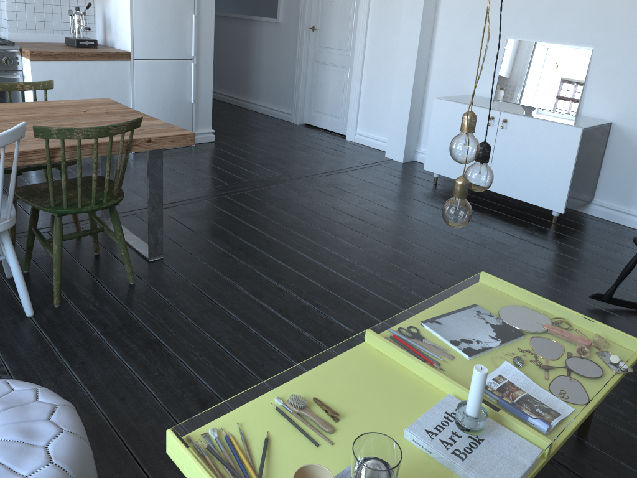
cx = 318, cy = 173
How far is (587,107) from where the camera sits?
4.16 meters

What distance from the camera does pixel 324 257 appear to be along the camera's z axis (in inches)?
123

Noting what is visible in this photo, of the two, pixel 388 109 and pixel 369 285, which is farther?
pixel 388 109

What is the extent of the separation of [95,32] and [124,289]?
3.23m

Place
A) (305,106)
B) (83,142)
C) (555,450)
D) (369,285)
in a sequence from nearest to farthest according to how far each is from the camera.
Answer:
(555,450)
(83,142)
(369,285)
(305,106)

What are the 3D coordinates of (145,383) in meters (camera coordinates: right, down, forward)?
(-0.63, 0.77, 2.00)

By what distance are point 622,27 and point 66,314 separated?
3.96 meters

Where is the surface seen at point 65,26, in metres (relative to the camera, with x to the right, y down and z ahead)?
(-2.23, -1.30, 4.83)

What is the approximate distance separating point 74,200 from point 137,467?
4.09 feet

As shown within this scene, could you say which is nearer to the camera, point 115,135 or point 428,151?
point 115,135

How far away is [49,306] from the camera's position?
7.96 feet

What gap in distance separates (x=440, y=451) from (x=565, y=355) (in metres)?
2.68

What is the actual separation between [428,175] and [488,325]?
197 inches

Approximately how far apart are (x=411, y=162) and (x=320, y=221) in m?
1.95

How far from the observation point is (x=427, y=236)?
140 inches

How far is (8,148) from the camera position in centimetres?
221

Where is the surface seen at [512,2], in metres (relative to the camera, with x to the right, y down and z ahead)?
(1.58, -1.39, 4.46)

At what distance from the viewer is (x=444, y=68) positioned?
5011 mm

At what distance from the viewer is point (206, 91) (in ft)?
17.3

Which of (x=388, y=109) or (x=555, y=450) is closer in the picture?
(x=555, y=450)

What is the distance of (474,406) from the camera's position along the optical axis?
4.34ft

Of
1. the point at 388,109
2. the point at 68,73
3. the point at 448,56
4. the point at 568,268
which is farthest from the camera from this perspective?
the point at 388,109

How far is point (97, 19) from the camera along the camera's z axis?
497 centimetres
